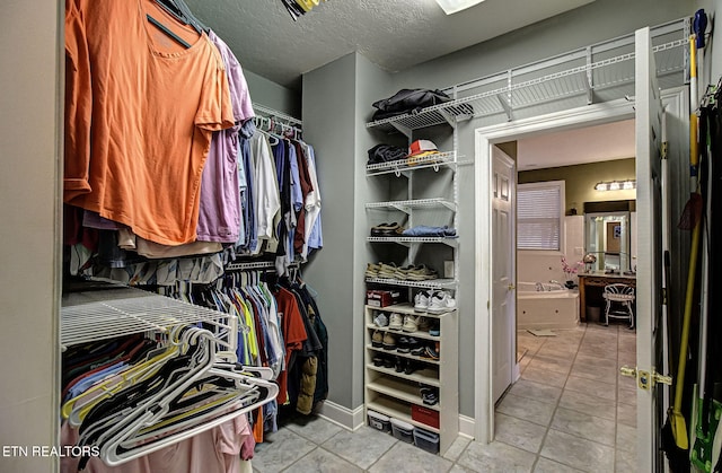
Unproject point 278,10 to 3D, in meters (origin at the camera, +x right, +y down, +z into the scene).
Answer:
(-0.49, -1.33, 1.97)

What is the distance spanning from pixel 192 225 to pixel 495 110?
6.46 ft

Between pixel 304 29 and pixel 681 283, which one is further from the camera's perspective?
pixel 304 29

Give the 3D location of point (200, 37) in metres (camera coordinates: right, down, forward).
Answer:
(-0.70, -0.87, 1.47)

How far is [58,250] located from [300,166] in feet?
6.51

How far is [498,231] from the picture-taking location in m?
2.67

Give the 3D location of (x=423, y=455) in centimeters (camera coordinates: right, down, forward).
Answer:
(39, 136, 209)

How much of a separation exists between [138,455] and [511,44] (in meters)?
2.65

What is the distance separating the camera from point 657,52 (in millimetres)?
1704

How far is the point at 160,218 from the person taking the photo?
1.27m

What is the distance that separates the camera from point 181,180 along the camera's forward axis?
1332 millimetres

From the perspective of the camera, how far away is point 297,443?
2.21 m

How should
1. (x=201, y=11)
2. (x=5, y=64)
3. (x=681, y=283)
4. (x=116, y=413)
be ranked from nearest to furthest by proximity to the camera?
1. (x=5, y=64)
2. (x=116, y=413)
3. (x=681, y=283)
4. (x=201, y=11)

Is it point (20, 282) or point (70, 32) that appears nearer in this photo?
point (20, 282)

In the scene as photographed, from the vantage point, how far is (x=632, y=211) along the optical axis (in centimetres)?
544

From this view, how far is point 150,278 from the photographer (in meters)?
1.59

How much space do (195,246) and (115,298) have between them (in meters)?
0.43

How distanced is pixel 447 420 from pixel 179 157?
2120 millimetres

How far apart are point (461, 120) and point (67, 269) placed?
232 centimetres

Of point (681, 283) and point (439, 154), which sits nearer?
point (681, 283)

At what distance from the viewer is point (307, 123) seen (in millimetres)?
2699

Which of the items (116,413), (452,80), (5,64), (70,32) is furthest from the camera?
(452,80)

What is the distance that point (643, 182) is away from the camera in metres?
1.07
